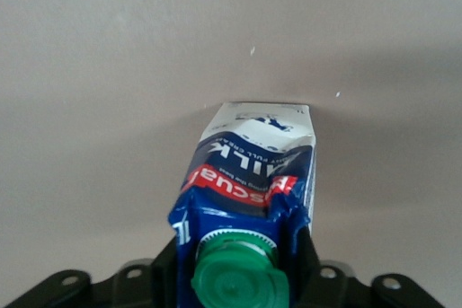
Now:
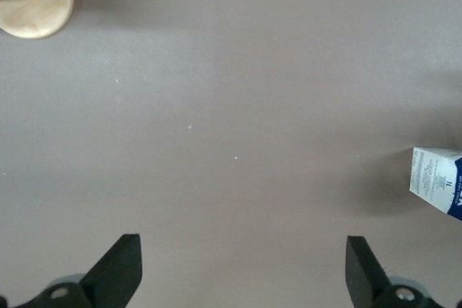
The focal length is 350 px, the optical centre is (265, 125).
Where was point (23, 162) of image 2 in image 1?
out of view
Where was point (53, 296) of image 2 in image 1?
on the gripper
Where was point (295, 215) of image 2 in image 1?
[440, 170]
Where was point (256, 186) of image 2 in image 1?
[374, 131]
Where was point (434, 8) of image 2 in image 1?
out of view
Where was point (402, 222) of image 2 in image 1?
out of view
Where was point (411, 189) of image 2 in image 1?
out of view
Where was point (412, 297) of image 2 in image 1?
on the gripper
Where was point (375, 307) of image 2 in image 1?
on the gripper
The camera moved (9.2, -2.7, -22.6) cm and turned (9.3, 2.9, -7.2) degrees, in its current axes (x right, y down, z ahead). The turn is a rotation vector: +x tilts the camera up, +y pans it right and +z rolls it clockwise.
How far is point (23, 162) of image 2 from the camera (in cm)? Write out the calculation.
Same point in image 1: out of view, so can't triangulate
Depth ≈ 53.4 cm
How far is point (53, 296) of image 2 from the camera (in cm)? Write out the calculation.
Same point in image 1: it moves with the camera, so can't triangulate
Depth ≈ 10.2 cm
